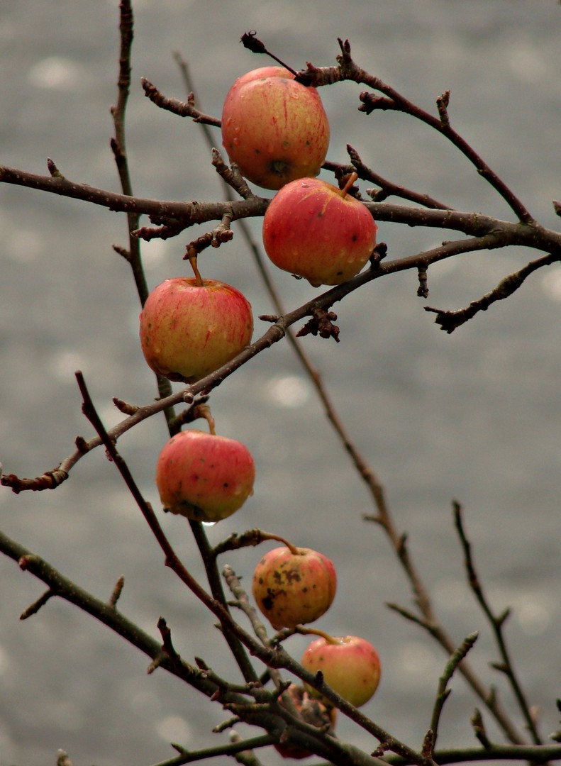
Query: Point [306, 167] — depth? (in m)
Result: About 0.670 meters.
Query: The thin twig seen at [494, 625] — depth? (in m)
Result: About 0.813 meters.
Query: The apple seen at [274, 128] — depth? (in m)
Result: About 0.657 meters.
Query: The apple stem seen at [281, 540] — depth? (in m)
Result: About 0.715 meters.
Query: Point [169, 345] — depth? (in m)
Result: About 0.626 meters.
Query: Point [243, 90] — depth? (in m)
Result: About 0.670 meters.
